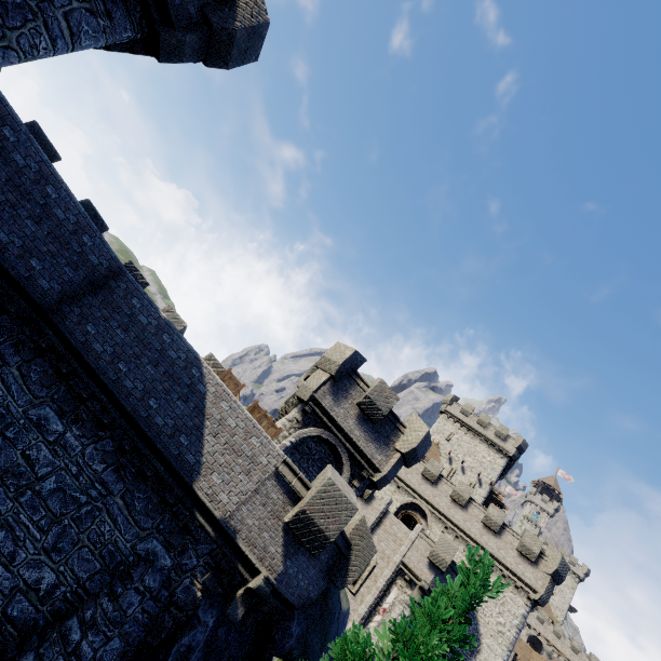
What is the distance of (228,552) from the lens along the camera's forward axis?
392 inches

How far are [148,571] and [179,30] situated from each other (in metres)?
14.2

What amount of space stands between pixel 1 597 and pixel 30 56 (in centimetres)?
1276

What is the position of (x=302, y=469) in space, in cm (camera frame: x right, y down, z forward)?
(-156, 775, 1947)

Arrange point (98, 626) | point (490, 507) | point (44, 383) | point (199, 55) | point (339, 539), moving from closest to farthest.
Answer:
point (98, 626)
point (199, 55)
point (44, 383)
point (339, 539)
point (490, 507)

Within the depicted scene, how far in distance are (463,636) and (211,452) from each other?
7.66 m

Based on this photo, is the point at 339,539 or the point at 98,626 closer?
the point at 98,626

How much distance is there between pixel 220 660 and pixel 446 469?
134 ft

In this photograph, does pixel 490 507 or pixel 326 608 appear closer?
pixel 326 608

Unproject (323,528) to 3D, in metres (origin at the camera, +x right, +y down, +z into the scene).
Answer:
(-0.21, 5.82, 10.25)

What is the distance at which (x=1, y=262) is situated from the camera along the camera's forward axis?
31.3 ft

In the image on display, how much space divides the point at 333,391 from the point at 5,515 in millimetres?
11736

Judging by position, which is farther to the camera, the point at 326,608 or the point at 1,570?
the point at 326,608

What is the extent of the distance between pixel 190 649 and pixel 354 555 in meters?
5.72

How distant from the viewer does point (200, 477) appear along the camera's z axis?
33.8 ft

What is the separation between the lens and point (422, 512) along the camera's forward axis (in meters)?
31.3

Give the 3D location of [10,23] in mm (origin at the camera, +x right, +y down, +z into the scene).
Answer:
(-6581, -6318, 7008)

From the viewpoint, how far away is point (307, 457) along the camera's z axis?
1976 centimetres

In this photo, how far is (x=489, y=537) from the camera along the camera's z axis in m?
29.0

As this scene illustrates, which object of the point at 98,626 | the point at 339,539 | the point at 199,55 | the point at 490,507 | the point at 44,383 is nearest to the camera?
the point at 98,626

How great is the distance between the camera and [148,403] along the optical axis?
10.6 meters

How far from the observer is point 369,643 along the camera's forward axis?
6.40 metres

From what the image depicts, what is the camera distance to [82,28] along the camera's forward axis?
7.79m
